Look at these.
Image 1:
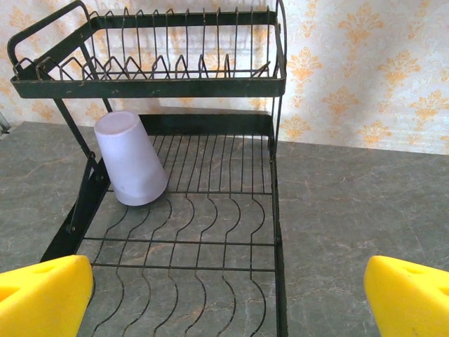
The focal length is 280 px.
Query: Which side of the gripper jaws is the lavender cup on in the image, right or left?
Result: left
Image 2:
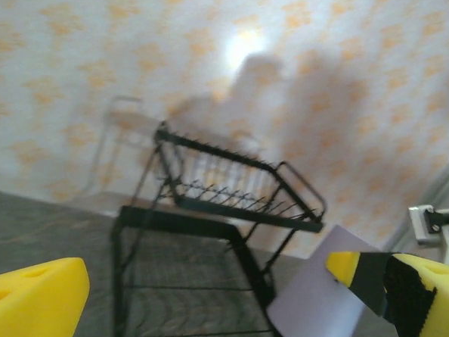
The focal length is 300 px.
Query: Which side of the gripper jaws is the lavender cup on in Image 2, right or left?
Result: right
